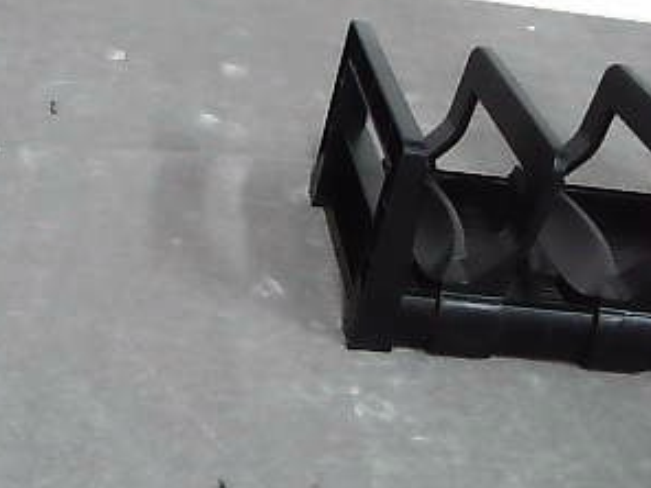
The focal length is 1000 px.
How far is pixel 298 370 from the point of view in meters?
0.346

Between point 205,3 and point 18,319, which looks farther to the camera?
point 205,3

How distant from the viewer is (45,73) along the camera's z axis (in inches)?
20.41

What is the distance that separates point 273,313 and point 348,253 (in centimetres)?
4.4

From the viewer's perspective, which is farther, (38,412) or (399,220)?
(399,220)

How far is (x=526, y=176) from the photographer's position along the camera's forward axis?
377 millimetres

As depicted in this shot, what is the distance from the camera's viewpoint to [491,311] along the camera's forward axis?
36.8 centimetres

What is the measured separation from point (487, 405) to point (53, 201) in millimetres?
193

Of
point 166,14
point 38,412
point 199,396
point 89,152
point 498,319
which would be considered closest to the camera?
point 38,412

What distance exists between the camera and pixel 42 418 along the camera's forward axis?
0.974 feet

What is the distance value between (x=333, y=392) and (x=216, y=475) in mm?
62

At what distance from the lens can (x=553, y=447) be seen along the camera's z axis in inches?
13.36

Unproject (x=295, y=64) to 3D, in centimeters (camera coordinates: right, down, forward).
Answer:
(-1.8, -10.3, 59.6)

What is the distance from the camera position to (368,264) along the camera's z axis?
0.353 meters

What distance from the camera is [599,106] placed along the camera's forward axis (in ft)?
1.514

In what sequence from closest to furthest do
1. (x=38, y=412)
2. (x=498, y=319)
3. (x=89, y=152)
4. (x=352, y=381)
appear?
(x=38, y=412), (x=352, y=381), (x=498, y=319), (x=89, y=152)

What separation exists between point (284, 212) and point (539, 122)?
119 millimetres

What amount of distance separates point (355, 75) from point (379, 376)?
0.134 metres

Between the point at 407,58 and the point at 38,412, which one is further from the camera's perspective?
the point at 407,58

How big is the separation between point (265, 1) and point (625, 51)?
9.81 inches

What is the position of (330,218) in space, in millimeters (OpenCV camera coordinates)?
(2, -11, 440)

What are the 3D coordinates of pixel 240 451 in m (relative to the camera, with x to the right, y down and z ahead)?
(-0.026, 0.064, 0.304)

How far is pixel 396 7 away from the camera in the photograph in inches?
28.63
